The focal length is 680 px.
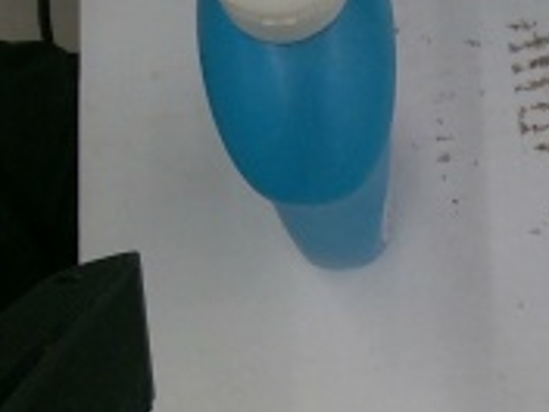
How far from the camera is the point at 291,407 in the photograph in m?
0.32

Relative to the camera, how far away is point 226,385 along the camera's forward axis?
0.33 meters

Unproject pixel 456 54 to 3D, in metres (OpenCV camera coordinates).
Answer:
(0.094, -0.078, 0.343)

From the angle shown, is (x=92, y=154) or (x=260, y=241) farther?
(x=92, y=154)

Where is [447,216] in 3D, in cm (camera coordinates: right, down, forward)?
(8.5, 0.5, 32.5)

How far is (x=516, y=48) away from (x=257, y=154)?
8.27 inches

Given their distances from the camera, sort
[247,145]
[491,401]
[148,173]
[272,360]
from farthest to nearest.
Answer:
[148,173], [272,360], [491,401], [247,145]

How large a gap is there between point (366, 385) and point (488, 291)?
7.3 centimetres

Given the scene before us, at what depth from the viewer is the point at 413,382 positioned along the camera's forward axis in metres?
0.31

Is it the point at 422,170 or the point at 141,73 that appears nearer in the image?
the point at 422,170

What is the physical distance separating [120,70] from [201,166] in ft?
0.23

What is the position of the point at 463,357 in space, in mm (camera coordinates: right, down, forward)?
(89, 71, 309)

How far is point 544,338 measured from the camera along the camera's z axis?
0.995ft

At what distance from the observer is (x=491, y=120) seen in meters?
0.33

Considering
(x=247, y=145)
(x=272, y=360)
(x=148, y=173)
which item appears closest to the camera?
(x=247, y=145)

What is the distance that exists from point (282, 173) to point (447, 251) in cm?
15.9

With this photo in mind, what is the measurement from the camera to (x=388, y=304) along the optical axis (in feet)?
1.05

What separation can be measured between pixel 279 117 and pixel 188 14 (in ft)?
0.71

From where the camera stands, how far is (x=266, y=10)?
6.24 inches

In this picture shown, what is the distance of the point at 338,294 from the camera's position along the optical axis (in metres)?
0.33

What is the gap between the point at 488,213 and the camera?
32.2 centimetres

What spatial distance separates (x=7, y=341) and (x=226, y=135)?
120 millimetres

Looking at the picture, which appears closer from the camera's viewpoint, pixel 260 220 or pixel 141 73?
pixel 260 220
